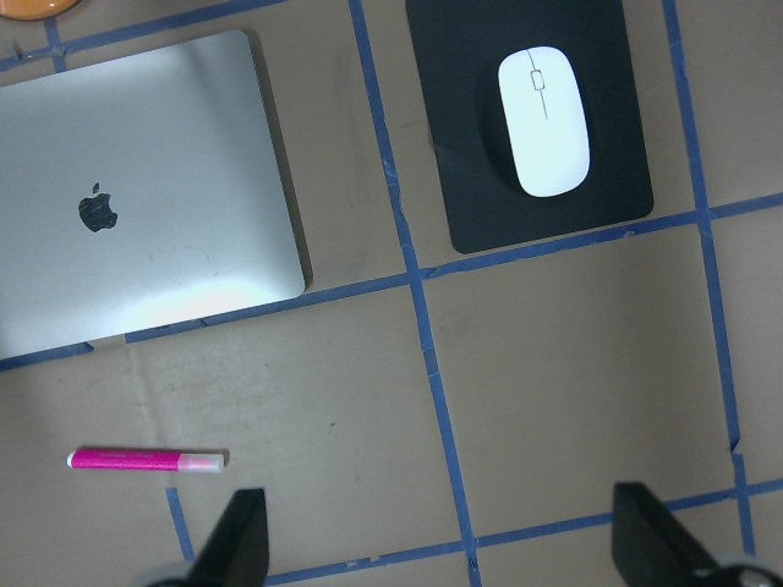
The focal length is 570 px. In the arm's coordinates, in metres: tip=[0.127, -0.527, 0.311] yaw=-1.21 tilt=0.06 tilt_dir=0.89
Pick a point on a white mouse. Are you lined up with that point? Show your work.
White mouse: pixel (540, 92)
Going straight down, the gripper lands at: (421, 340)
Gap right in the picture: about 0.092 m
Gap up in the picture: about 0.190 m
Picture right, in the arm's axes = (cos(yaw), sin(yaw)) = (cos(-1.21), sin(-1.21)) = (0.353, -0.936)
Picture up, in the arm's axes = (-sin(yaw), cos(yaw)) = (0.936, 0.353)
Move = gap right * picture right + gap up * picture up = 0.092 * (0.353, -0.936) + 0.190 * (0.936, 0.353) = (0.210, -0.019) m
Goal = tip + move = (0.127, -0.527) + (0.210, -0.019) = (0.337, -0.546) m
Length of the move = sqrt(0.210^2 + (-0.019)^2) = 0.211 m
Lined up (within 0.02 m)? 0.211 >= 0.02, so no
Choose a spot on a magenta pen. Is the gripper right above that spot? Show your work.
Magenta pen: pixel (86, 457)
Going straight down, the gripper lands at: (421, 340)
Gap right in the picture: about -0.291 m
Gap up in the picture: about -0.097 m
Picture right, in the arm's axes = (cos(yaw), sin(yaw)) = (cos(-1.21), sin(-1.21)) = (0.353, -0.936)
Picture up, in the arm's axes = (-sin(yaw), cos(yaw)) = (0.936, 0.353)
Move = gap right * picture right + gap up * picture up = -0.291 * (0.353, -0.936) + (-0.097) * (0.936, 0.353) = (-0.194, 0.238) m
Goal = tip + move = (0.127, -0.527) + (-0.194, 0.238) = (-0.067, -0.289) m
Length of the move = sqrt((-0.194)^2 + 0.238^2) = 0.307 m
Lined up (within 0.02 m)? 0.307 >= 0.02, so no
